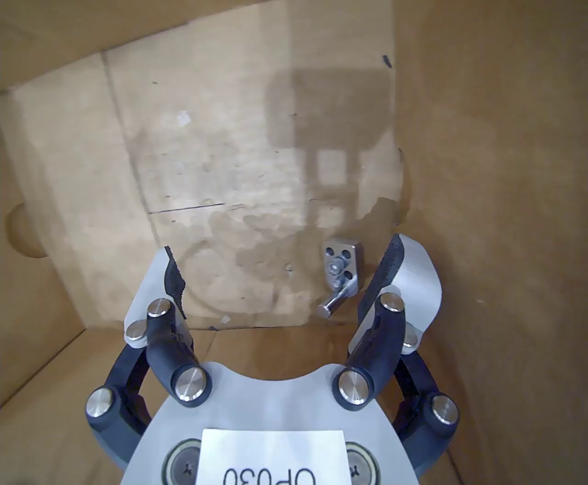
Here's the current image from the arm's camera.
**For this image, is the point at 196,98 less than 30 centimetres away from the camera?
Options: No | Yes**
Yes

